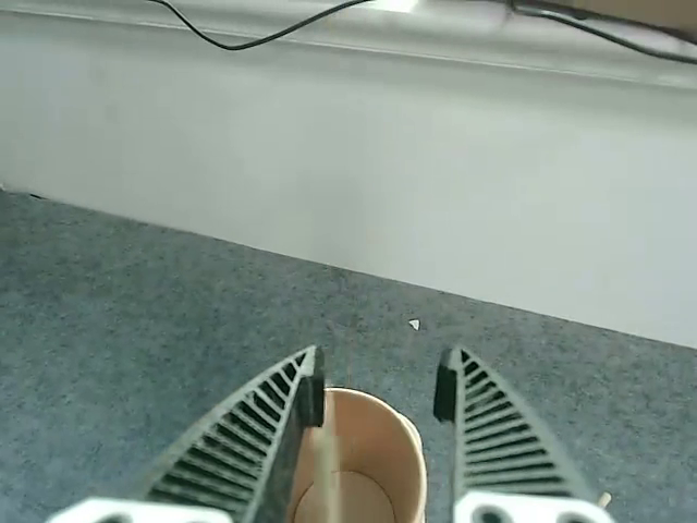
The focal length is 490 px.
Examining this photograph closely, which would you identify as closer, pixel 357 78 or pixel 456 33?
pixel 456 33

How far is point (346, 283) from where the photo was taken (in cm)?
49.7

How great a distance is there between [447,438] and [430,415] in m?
0.022

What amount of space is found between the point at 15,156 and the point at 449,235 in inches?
20.64

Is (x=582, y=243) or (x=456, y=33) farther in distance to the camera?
(x=582, y=243)

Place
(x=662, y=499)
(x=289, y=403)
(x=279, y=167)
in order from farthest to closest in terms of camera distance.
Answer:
(x=279, y=167)
(x=662, y=499)
(x=289, y=403)

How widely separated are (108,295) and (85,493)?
7.95 inches

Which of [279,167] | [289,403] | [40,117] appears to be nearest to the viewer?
[289,403]

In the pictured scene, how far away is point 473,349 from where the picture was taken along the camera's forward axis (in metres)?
0.434

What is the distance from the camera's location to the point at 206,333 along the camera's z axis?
18.31 inches

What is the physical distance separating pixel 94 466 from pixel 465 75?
39.8 cm

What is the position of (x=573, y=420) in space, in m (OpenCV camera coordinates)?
(0.166, 0.123, 0.384)

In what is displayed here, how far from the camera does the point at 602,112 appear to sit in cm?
31.1

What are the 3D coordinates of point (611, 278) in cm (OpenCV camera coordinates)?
(20.4, 1.3, 40.1)

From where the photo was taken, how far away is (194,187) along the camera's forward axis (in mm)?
510

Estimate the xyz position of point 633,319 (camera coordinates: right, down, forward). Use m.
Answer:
(0.234, 0.050, 0.423)

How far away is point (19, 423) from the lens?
1.352ft

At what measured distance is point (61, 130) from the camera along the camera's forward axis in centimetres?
52.4

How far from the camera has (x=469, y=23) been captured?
283mm

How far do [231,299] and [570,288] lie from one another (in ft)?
1.043

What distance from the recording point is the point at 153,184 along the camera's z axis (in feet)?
1.745

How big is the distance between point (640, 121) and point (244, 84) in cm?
28.8
